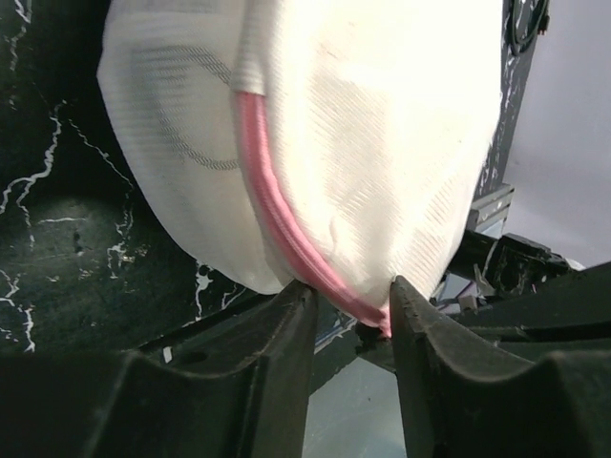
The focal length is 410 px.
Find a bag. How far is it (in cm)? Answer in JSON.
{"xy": [302, 110], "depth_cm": 11.4}
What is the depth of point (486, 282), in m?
0.50
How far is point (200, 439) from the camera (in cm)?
4.5
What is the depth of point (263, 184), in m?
0.11
